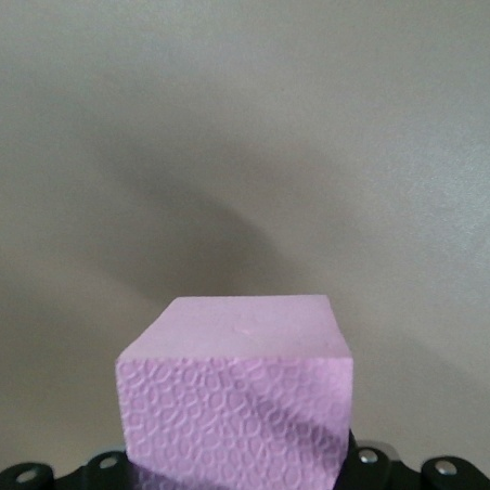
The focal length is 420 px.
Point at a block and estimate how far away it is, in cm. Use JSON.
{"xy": [235, 385], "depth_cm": 10.7}
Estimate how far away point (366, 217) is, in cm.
25.7
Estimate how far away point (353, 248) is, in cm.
26.2
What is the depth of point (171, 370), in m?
0.106
